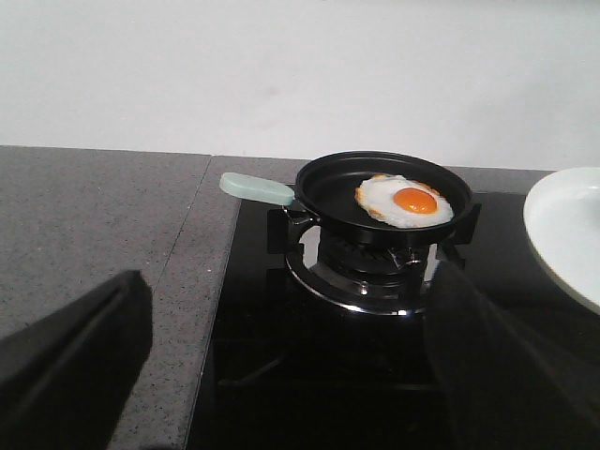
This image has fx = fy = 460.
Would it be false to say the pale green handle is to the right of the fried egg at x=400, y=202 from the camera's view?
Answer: yes
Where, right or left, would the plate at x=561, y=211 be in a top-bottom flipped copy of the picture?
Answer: right
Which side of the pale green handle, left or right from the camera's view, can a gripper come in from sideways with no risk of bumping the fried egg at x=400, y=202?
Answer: left
